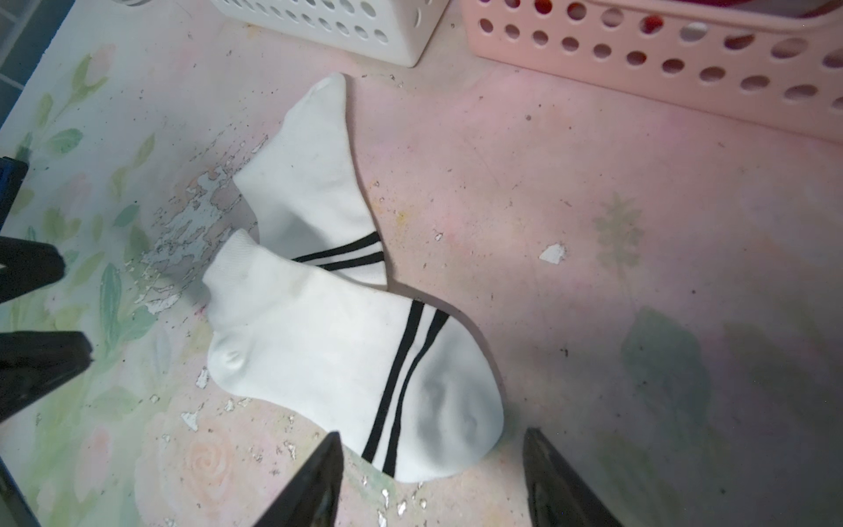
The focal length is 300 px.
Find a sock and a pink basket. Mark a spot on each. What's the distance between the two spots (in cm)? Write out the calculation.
Sock: at (326, 346), depth ≈ 17.1 cm
Pink basket: at (742, 64), depth ≈ 11.5 cm
Difference in the image plane ≈ 21.4 cm
Depth difference = 17.1 - 11.5 = 5.6 cm
Straight-line distance = sqrt(difference in the image plane^2 + depth difference^2) = sqrt(21.4^2 + 5.6^2) = 22.1 cm
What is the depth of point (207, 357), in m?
0.19
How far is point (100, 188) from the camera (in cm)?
25.5
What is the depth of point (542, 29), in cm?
14.1
